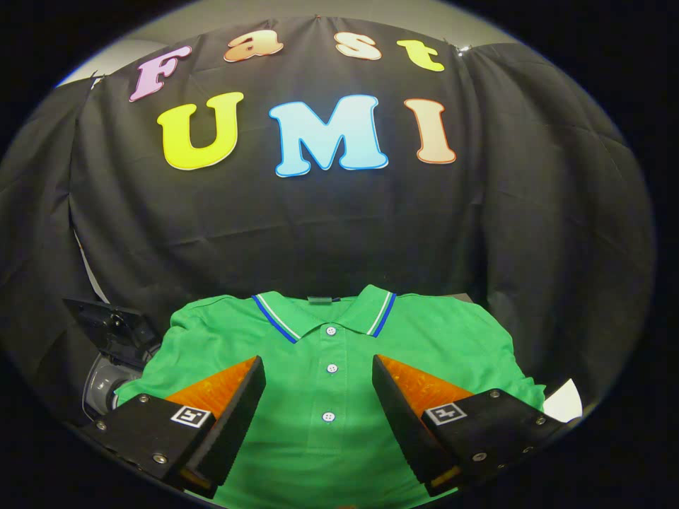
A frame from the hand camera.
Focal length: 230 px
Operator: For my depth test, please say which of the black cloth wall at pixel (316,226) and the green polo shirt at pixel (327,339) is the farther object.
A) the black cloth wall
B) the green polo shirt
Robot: A
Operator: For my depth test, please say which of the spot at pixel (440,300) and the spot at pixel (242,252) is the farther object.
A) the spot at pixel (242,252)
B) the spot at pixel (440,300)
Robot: A
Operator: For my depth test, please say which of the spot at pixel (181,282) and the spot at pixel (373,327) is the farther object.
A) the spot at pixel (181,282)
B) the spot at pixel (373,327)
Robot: A
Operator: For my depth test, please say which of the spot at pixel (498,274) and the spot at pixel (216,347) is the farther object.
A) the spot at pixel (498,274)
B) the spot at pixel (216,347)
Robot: A
